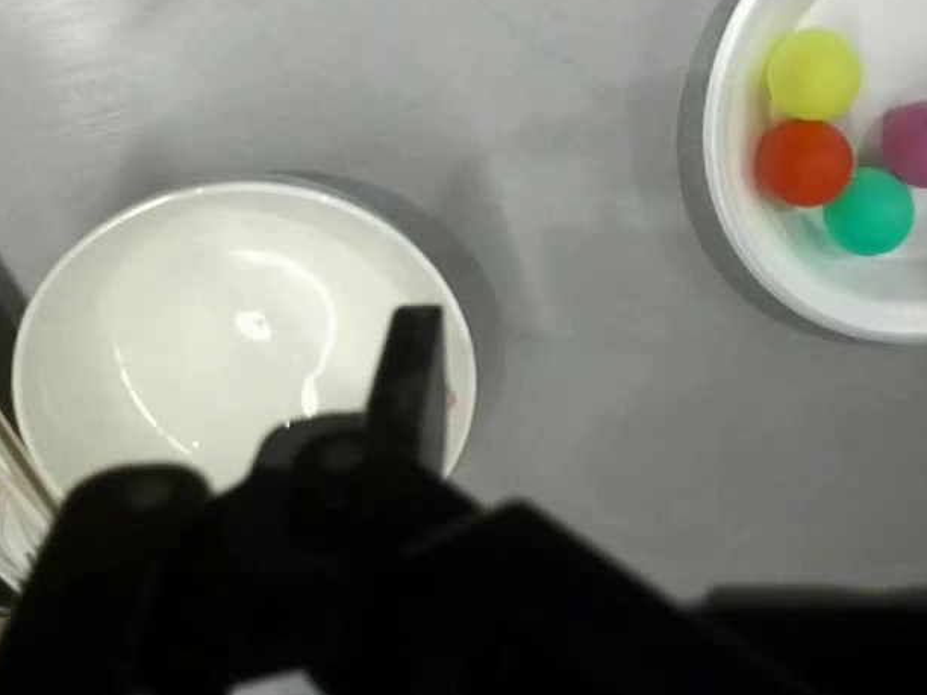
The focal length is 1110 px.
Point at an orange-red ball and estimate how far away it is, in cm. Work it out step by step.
Pixel: (806, 164)
Endpoints: (752, 163), (853, 163)
Apparent size = 853 - 752 = 101 px
Physical size: about 4.3 cm
Distance from the camera = focal length * physical size / apparent size = 1110 * 4.3 / 101 = 47.3 cm
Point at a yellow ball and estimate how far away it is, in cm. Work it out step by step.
Pixel: (815, 73)
Endpoints: (762, 74), (861, 74)
Apparent size = 861 - 762 = 99 px
Physical size: about 4.0 cm
Distance from the camera = focal length * physical size / apparent size = 1110 * 4.0 / 99 = 44.8 cm
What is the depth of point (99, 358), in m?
0.453
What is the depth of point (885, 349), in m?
0.552
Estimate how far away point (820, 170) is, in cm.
46.3
